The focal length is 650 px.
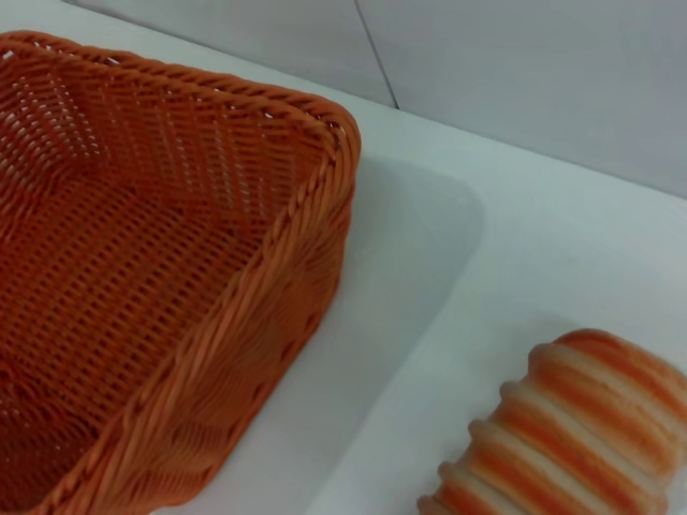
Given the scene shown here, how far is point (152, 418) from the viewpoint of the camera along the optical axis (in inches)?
7.82

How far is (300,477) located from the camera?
10.70 inches

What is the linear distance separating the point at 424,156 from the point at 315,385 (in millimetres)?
139

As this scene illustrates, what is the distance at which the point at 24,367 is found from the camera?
348 millimetres

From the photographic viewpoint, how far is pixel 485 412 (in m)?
0.26

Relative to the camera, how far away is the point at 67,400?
0.33 meters

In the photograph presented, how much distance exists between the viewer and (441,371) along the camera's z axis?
10.92 inches

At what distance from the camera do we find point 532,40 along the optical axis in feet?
0.89

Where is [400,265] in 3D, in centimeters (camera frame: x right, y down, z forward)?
(2.4, 0.3, 31.6)

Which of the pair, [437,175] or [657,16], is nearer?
[657,16]

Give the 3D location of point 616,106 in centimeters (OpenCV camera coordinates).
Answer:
(10.9, -6.2, 26.9)

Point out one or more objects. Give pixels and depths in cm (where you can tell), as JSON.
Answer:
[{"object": "basket", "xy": [267, 322], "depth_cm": 24.6}, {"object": "bread", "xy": [569, 429]}]

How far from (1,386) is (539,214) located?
287mm

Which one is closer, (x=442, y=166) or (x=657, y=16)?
(x=657, y=16)

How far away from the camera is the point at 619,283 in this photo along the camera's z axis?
27.3 cm

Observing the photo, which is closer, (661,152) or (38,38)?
(661,152)

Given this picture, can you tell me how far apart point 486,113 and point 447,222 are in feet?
0.20

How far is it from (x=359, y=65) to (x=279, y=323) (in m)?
0.18
